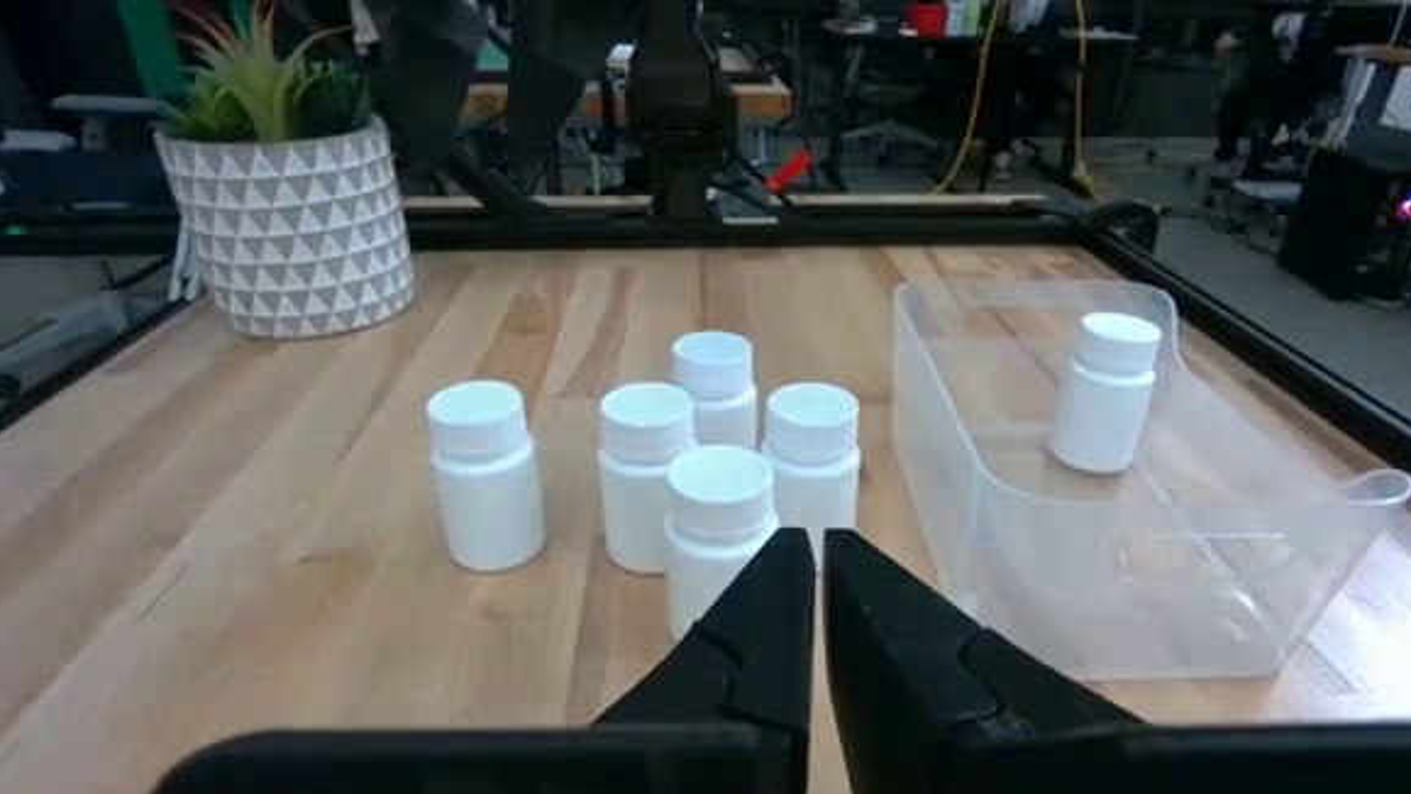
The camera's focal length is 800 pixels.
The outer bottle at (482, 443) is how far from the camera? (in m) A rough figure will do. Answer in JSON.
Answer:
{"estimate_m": 0.30}
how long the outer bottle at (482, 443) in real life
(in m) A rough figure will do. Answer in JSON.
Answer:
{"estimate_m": 0.08}
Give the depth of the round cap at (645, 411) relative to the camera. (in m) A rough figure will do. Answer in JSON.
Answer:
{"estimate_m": 0.30}
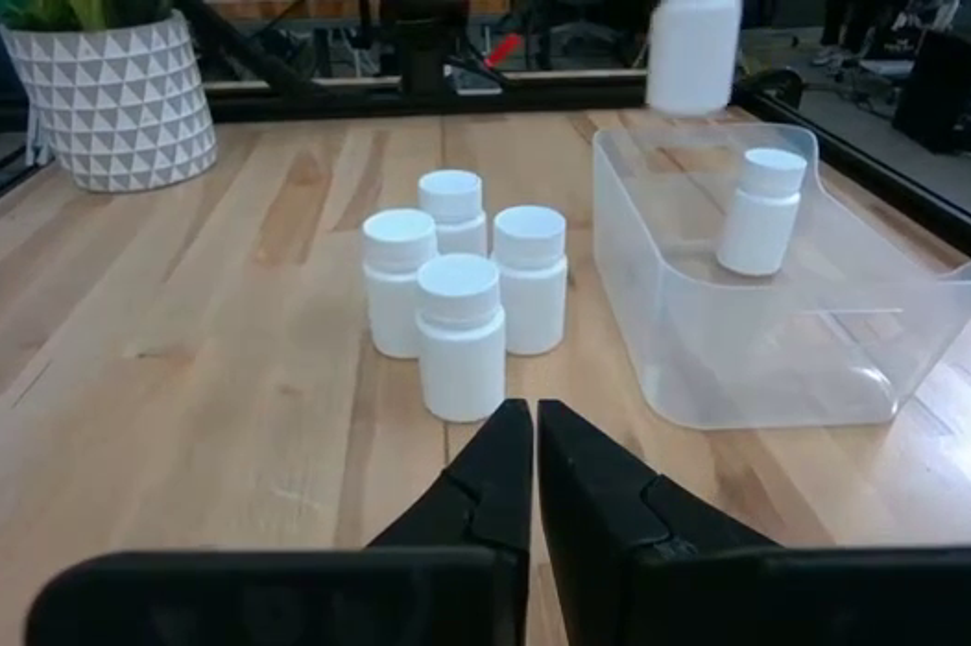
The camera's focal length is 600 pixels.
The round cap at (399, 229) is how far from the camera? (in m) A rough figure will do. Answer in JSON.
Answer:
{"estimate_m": 0.29}
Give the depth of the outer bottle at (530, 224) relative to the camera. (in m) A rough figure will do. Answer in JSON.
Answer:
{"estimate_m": 0.29}
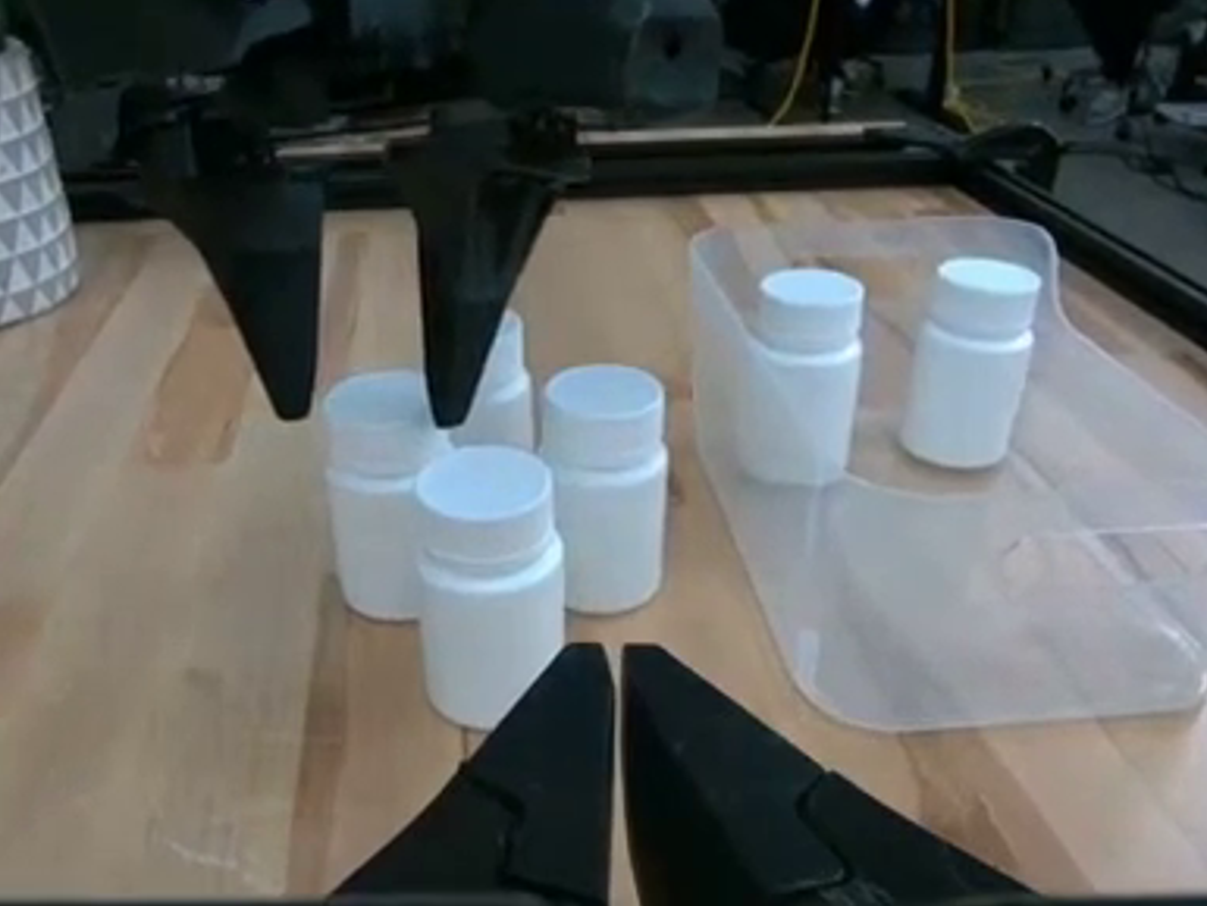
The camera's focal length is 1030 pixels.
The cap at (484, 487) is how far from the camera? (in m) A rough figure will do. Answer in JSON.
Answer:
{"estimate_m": 0.26}
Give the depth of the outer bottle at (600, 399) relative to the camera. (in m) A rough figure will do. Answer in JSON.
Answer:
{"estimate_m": 0.30}
